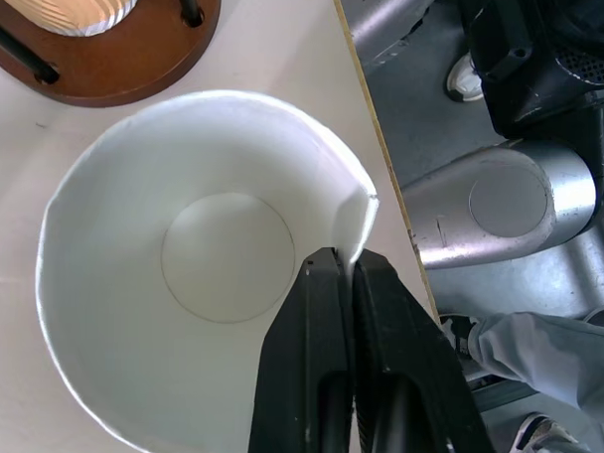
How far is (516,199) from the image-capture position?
29.0 centimetres

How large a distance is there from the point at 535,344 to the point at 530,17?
0.60m

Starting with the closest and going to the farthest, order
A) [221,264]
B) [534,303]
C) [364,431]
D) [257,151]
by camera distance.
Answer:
[364,431]
[257,151]
[221,264]
[534,303]

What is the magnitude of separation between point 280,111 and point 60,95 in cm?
14.1

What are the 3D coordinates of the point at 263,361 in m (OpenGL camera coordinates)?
(-0.006, -0.022, -0.065)

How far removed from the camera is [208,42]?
181mm

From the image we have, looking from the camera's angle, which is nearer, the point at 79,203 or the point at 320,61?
the point at 79,203

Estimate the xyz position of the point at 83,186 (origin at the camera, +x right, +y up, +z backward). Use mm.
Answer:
(-45, 8, -79)

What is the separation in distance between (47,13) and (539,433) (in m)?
0.97

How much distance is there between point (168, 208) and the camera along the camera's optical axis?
136mm

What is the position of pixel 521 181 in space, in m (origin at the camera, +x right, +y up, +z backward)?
(0.160, 0.033, -0.287)

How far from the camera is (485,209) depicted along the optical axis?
306 millimetres

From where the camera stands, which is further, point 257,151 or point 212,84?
point 212,84

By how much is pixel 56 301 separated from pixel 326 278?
0.180 feet

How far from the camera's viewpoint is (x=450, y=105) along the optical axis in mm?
925

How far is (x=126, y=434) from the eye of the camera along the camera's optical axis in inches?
3.06

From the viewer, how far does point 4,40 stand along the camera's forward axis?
0.14 meters

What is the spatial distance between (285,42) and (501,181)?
0.20 m

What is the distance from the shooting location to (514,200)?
29.1cm

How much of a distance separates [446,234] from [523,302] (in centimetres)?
78.4

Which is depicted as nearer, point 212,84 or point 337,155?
point 337,155

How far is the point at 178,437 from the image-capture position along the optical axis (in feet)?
0.27

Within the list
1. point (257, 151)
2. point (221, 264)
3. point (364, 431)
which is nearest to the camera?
point (364, 431)
